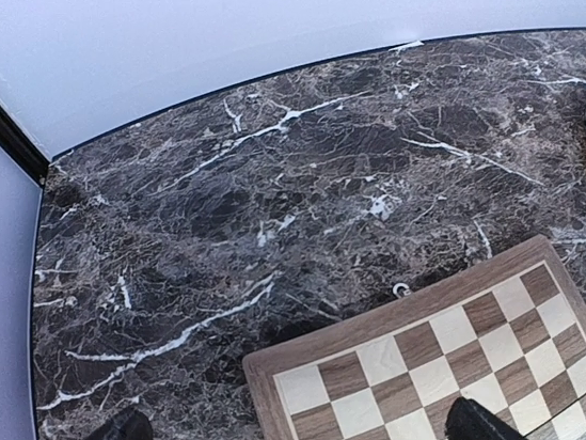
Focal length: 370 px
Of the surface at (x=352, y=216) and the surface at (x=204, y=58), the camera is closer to the surface at (x=352, y=216).
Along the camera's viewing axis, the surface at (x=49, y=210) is 412 millimetres out.
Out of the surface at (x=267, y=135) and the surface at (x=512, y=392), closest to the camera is the surface at (x=512, y=392).
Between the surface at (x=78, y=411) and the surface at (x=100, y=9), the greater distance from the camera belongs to the surface at (x=100, y=9).
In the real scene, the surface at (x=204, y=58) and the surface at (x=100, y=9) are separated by 155 millimetres, point to point.
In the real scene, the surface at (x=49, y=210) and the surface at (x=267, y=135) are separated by 304 millimetres, point to point.
